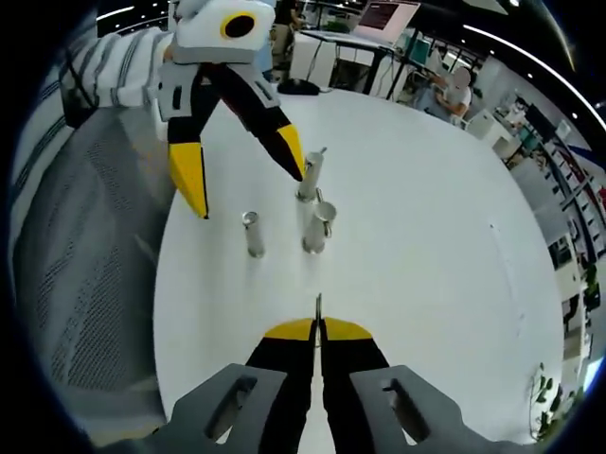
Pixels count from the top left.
<question>How far does the spot at (181, 90) lie from the point of view of this shot?</question>
<answer>The spot at (181, 90) sits about 0.089 metres away.</answer>
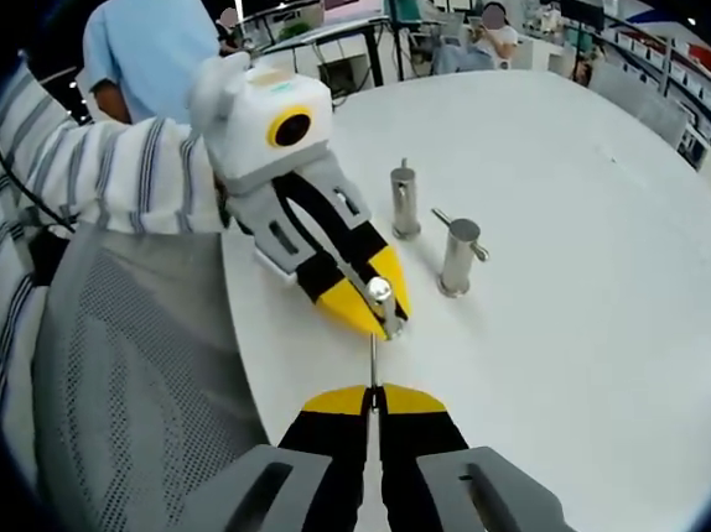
<question>How far does the spot at (409, 214) lie from the point of view of this shot?</question>
<answer>The spot at (409, 214) sits about 0.211 metres away.</answer>
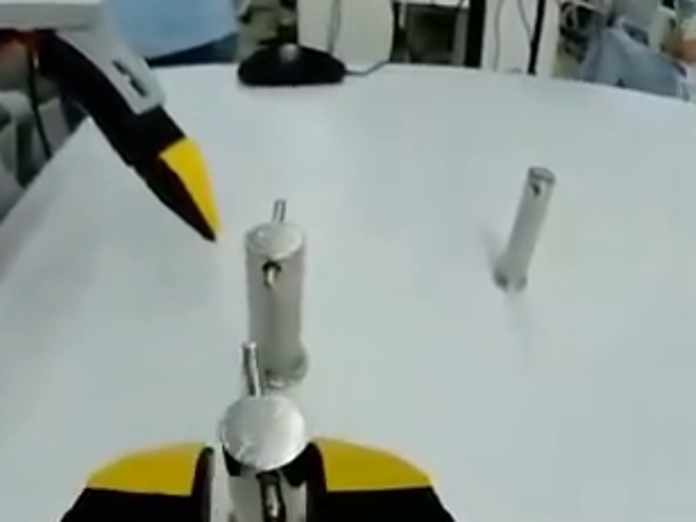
<question>How far does the spot at (64, 191) lie from the point of view of this shot?</question>
<answer>The spot at (64, 191) sits about 0.281 metres away.</answer>
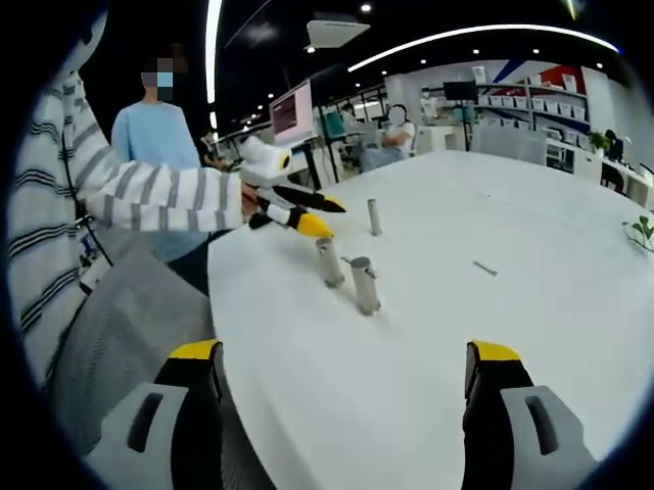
<question>How far does the spot at (431, 407) lie from the point of view of this shot?</question>
<answer>The spot at (431, 407) sits about 0.123 metres away.</answer>
